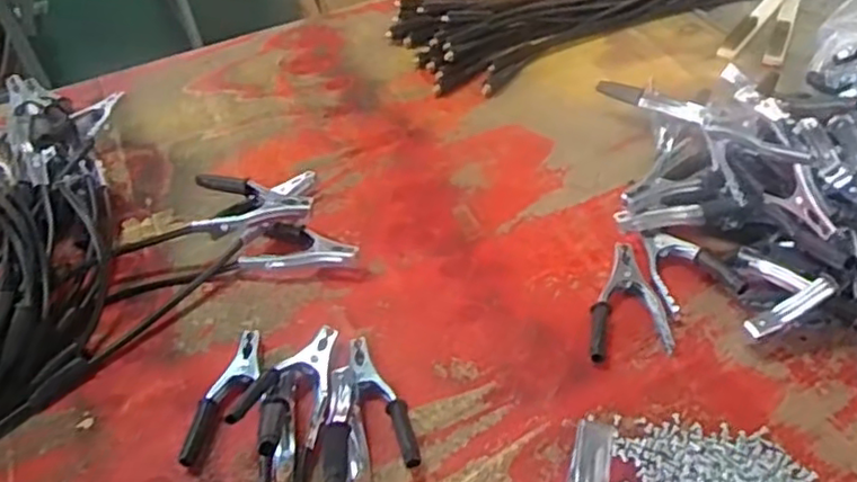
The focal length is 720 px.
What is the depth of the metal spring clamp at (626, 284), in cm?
74.9
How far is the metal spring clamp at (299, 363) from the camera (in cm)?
69.2
